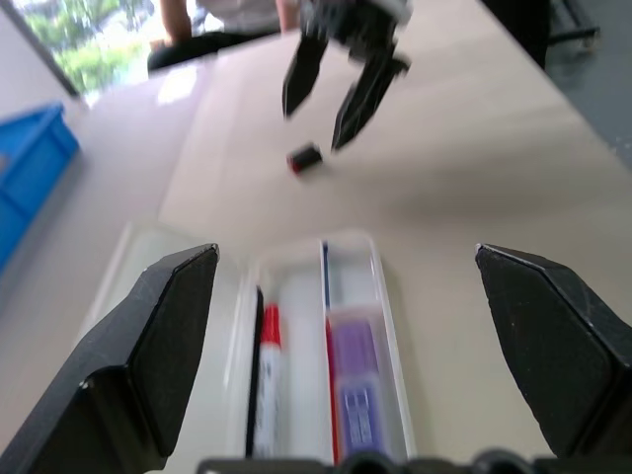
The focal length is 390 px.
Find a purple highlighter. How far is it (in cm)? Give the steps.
Pixel: (358, 397)
Edge pixels: (336, 390), (379, 386)
Apparent size = sqrt((379 - 336)^2 + (390 - 386)^2) = 43 px
Actual size ≈ 2.4 cm
Depth = focal length * actual size / apparent size = 390 * 2.4 / 43 = 21.8 cm
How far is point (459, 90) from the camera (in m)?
0.390
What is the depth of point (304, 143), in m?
0.404
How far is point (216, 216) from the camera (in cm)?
36.5
